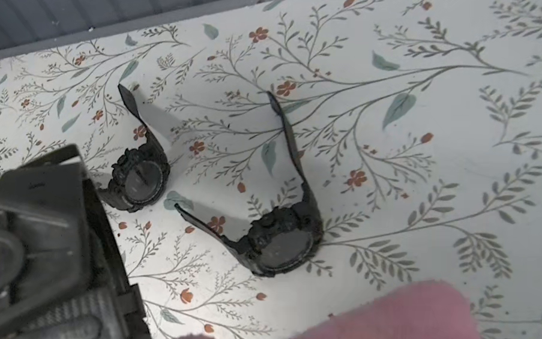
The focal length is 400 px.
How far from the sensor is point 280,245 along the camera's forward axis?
280 mm

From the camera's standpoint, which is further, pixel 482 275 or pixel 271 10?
pixel 271 10

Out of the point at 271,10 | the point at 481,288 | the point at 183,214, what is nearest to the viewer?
the point at 481,288

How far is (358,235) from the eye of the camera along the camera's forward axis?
12.21 inches

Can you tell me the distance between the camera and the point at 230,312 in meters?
0.296

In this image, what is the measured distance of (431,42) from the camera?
1.258 ft

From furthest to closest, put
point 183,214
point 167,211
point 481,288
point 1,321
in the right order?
point 167,211
point 183,214
point 481,288
point 1,321

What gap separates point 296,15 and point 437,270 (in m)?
0.261

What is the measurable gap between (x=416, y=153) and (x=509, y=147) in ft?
0.163

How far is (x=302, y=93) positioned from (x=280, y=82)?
0.085 ft

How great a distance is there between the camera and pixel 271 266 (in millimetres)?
290

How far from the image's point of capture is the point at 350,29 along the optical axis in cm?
41.4

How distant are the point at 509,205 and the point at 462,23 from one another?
0.149m

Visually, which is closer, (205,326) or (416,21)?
(205,326)

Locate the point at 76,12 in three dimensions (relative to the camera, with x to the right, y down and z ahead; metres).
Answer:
(-0.278, -0.213, 0.563)

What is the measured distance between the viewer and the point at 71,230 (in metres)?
0.076

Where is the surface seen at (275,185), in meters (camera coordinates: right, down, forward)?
(0.000, 0.013, 0.346)

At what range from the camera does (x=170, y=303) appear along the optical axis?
0.308 m

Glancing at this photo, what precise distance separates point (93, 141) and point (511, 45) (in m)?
0.360

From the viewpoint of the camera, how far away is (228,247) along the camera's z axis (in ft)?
0.965

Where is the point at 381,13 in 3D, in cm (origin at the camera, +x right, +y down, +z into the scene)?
(8.3, -11.9, 41.3)

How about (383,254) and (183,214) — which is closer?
(383,254)

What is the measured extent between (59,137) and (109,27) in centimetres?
16.9
